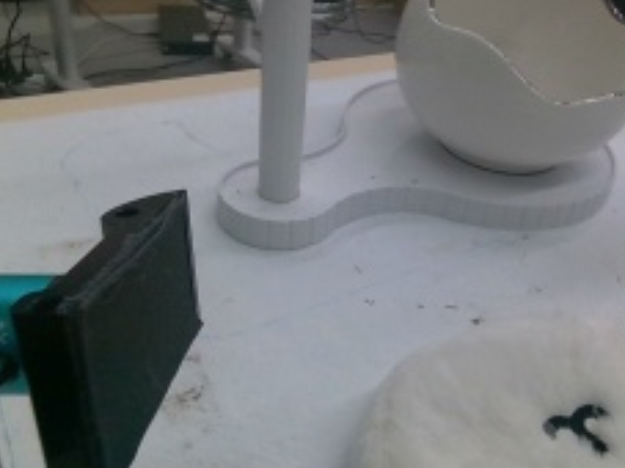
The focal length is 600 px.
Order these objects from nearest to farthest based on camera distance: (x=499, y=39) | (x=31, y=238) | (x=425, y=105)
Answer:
(x=31, y=238)
(x=425, y=105)
(x=499, y=39)

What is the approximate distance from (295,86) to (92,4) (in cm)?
245.8

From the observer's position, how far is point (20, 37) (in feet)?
6.565

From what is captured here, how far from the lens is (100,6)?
2406mm

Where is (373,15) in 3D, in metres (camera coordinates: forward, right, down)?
(2.710, 0.284, -1.007)

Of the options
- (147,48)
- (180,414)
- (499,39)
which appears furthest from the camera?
(147,48)

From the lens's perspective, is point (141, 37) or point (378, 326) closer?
point (378, 326)

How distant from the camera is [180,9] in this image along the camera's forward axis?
7.920ft

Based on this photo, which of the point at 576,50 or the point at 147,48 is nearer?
the point at 576,50

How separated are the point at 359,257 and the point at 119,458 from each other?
0.208 metres

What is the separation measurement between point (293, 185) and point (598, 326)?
0.149 metres

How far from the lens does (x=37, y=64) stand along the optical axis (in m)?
1.875

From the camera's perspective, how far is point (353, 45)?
2.340 meters

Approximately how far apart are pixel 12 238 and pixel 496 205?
0.229m

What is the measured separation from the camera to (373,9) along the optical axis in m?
2.762

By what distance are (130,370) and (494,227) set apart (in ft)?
0.839

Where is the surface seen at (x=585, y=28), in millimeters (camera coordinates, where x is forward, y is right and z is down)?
(336, 161, -121)

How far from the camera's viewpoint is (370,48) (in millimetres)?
2333

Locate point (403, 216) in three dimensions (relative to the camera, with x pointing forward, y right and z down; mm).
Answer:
(310, 48, -9)

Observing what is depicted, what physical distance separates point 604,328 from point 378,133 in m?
0.178

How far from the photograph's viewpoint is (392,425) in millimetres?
195

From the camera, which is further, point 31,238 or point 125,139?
point 125,139

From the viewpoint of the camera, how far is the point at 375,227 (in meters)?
0.300
